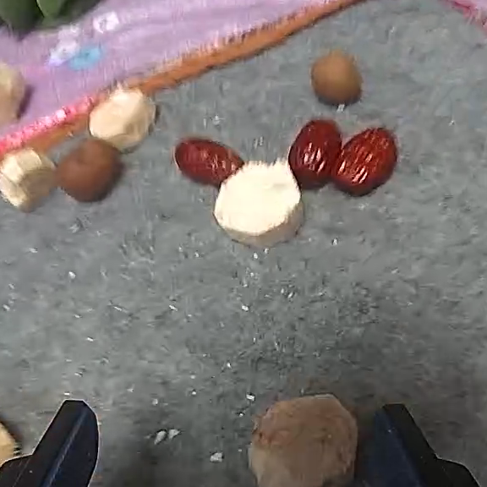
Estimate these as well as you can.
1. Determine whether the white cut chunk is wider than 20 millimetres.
Yes.
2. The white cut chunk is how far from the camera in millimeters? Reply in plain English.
About 173 millimetres.
